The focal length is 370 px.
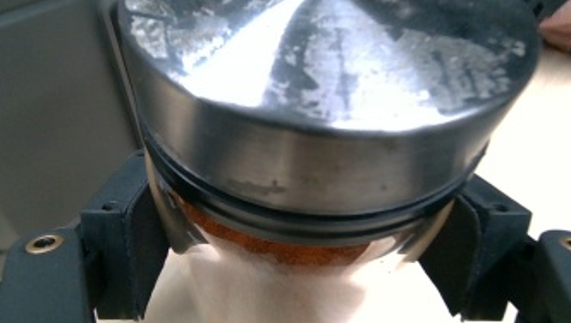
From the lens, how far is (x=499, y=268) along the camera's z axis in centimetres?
7.8

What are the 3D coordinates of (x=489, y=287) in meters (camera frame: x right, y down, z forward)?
(0.040, 0.025, 0.078)

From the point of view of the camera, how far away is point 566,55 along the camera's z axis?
309 mm

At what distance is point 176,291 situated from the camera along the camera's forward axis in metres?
0.145

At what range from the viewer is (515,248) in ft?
0.252

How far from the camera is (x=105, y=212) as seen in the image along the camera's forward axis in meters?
0.070

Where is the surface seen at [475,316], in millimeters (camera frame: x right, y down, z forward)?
(38, 32, 80)

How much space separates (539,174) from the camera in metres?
0.209

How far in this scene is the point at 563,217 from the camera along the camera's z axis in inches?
7.49

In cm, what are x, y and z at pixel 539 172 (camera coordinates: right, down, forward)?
(13.5, 0.6, 21.0)

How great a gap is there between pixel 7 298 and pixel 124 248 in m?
0.022

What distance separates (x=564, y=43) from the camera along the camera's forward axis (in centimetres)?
29.9

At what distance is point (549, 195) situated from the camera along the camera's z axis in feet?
0.655
